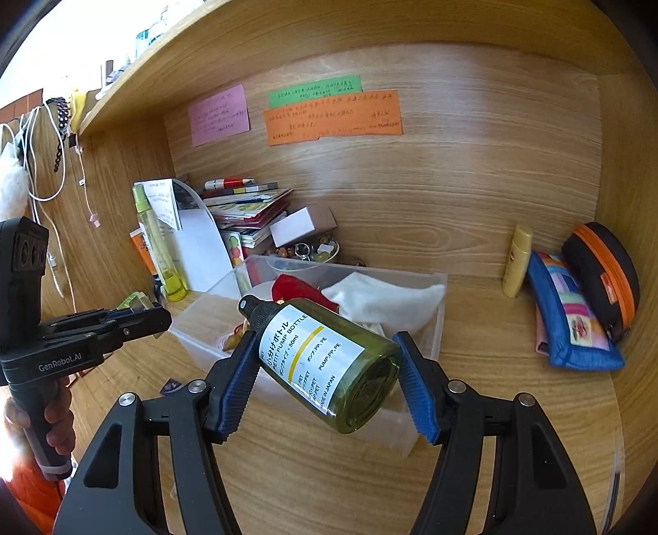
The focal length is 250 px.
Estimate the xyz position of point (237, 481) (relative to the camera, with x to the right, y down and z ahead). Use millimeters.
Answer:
(-76, 180, 156)

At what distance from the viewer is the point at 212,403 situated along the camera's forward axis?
0.211 ft

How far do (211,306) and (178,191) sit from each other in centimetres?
16.3

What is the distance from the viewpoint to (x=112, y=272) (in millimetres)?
357

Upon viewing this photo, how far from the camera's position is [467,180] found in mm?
289

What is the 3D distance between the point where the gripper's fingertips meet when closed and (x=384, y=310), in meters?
0.092

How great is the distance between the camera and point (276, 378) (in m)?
0.097

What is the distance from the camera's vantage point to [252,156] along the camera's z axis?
390 mm

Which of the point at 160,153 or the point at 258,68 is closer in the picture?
the point at 258,68

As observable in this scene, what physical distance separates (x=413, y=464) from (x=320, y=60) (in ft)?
1.548

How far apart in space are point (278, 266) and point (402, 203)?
197mm

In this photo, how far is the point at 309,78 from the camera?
0.932 ft

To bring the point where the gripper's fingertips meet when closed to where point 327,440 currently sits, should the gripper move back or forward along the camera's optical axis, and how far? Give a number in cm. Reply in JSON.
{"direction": "forward", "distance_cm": 6.0}

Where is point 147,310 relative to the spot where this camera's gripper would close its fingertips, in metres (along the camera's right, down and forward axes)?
(-0.132, -0.009, 0.024)

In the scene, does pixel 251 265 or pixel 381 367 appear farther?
pixel 251 265

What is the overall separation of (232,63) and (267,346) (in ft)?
1.155

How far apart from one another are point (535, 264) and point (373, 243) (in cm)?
25.1

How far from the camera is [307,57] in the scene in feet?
0.859

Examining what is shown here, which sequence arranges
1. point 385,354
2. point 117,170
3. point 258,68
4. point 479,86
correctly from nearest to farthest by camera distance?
1. point 385,354
2. point 479,86
3. point 258,68
4. point 117,170

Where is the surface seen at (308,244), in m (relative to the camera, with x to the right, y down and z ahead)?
(-0.024, -0.042, 0.366)

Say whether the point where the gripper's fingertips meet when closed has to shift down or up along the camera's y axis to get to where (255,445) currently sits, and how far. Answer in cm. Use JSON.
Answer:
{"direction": "down", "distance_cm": 12.1}

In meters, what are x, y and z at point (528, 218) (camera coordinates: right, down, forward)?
(0.291, -0.079, 0.272)

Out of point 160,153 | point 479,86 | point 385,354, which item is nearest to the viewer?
point 385,354

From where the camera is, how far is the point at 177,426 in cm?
5.1

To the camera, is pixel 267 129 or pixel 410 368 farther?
pixel 267 129

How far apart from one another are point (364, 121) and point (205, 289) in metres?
0.376

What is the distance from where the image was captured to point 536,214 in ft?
0.861
